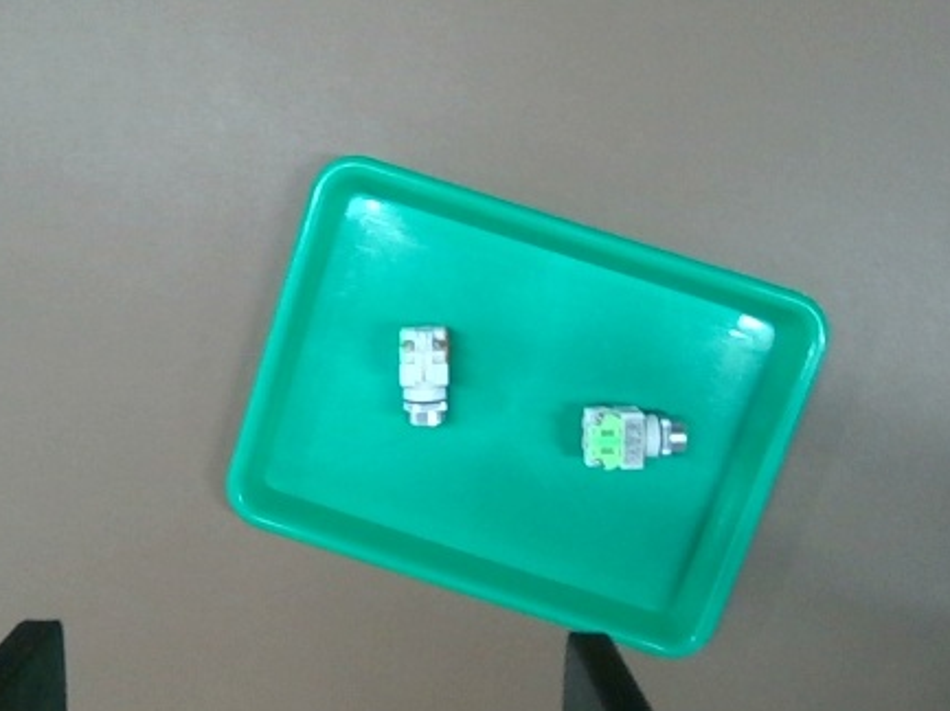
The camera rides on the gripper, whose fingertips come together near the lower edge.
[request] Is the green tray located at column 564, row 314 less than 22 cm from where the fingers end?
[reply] no
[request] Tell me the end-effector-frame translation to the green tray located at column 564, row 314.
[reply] 13.8 cm to the right, then 5.6 cm up, then 40.3 cm forward
